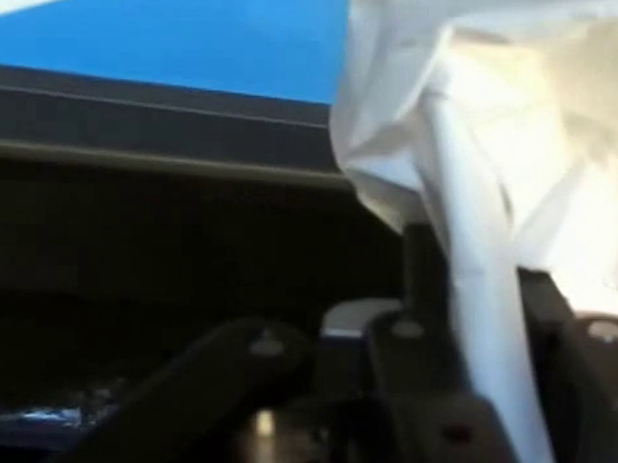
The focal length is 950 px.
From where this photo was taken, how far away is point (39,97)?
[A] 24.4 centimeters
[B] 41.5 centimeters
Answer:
[A]
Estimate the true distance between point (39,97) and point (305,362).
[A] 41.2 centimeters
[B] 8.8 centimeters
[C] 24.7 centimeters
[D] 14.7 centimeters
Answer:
[D]
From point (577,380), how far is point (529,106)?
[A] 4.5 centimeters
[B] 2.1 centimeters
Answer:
[A]
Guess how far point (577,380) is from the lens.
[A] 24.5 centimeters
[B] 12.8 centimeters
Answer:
[B]
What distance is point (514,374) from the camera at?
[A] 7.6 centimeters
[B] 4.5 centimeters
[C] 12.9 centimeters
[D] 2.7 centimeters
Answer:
[C]
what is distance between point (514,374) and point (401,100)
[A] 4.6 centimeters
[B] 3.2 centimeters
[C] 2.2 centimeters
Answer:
[A]
